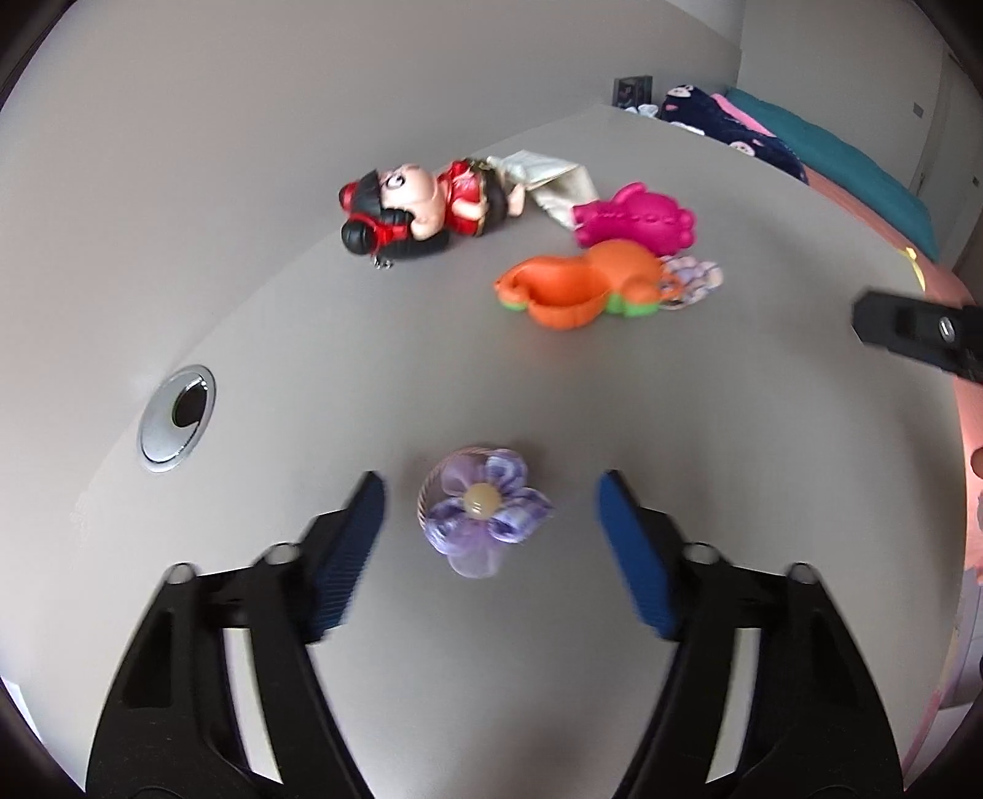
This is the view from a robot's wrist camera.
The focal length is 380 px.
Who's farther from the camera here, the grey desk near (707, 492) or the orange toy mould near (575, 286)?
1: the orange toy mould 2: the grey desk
1
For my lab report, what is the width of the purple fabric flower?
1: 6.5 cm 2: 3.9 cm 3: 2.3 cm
2
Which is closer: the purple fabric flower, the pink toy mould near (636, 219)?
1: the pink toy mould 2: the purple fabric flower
2
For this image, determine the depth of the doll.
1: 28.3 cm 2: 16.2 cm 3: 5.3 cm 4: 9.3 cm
2
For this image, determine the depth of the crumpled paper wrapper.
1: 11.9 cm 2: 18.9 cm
2
